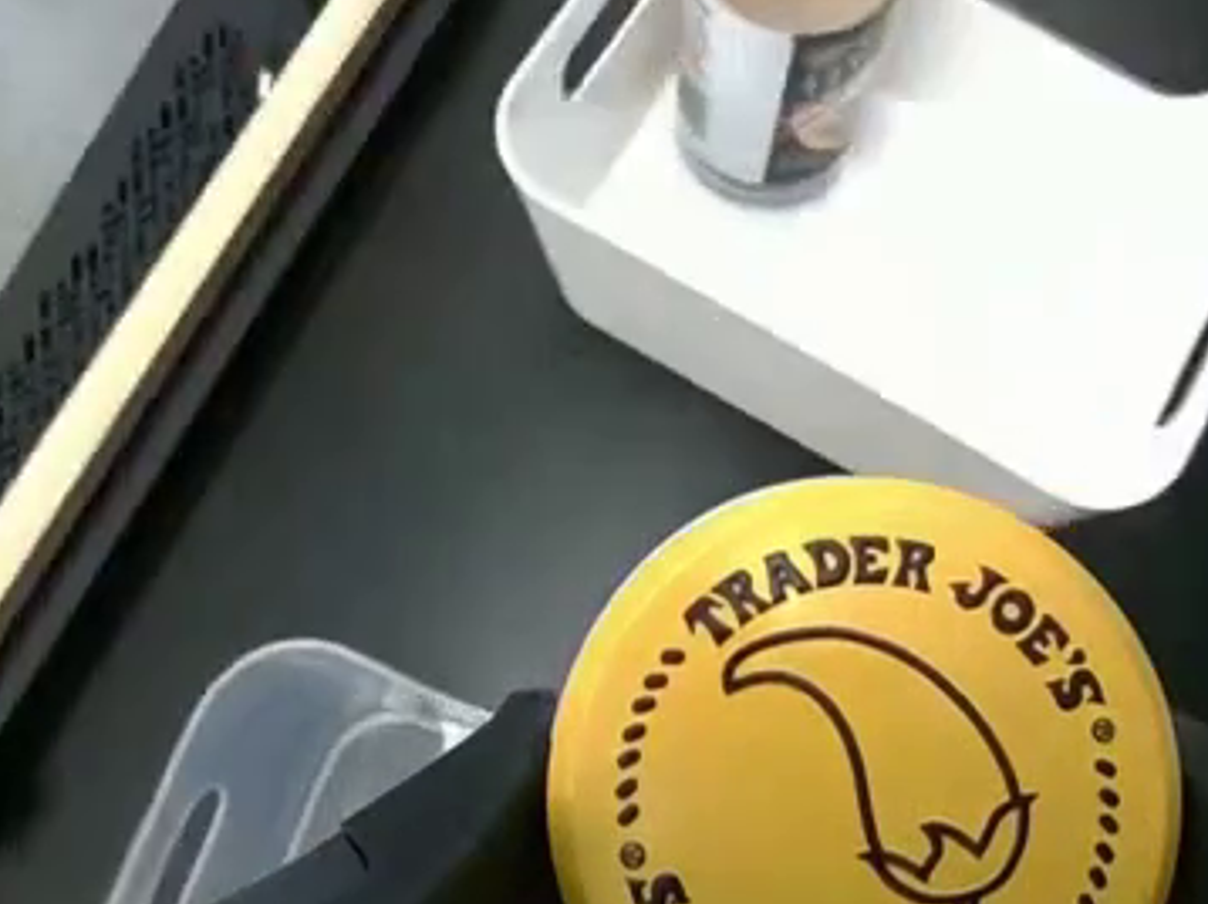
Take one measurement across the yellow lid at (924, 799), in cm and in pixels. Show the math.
Actual size ≈ 4.7 cm
Edges: (551, 799), (1175, 799)
Size in the image = 1175 - 551 = 624 px
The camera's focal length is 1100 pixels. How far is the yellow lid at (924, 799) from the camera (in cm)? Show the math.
Depth = focal length · actual size / size in the image = 1100 · 4.7 / 624 = 8.3 cm
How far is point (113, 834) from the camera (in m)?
0.314
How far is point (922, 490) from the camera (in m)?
0.083
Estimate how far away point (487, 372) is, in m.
0.349
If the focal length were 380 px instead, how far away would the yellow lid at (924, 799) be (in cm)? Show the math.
Depth = focal length · actual size / size in the image = 380 · 4.7 / 624 = 2.9 cm
